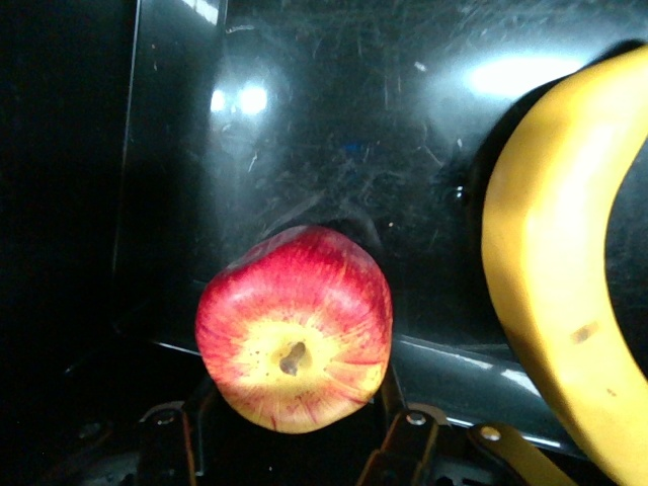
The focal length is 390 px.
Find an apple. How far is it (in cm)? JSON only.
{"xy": [295, 339], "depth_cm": 12.1}
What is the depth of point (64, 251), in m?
0.160
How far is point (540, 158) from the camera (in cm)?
12.9
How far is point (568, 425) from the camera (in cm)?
15.4
